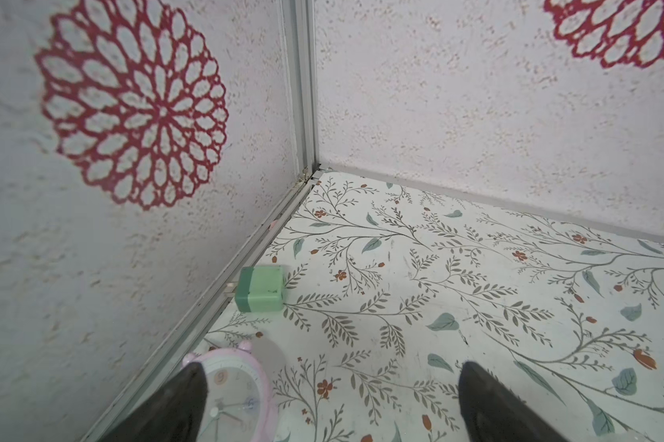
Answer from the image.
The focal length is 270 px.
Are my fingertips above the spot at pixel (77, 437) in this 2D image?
yes

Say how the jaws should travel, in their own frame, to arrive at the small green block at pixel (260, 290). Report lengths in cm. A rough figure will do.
left 8 cm, down 9 cm, forward 15 cm

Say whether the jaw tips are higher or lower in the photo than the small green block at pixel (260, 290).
lower

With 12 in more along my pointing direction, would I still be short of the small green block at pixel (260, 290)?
no

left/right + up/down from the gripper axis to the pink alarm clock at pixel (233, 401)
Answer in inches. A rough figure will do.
left 3 in, down 4 in

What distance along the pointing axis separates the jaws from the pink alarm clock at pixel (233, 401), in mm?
61 mm

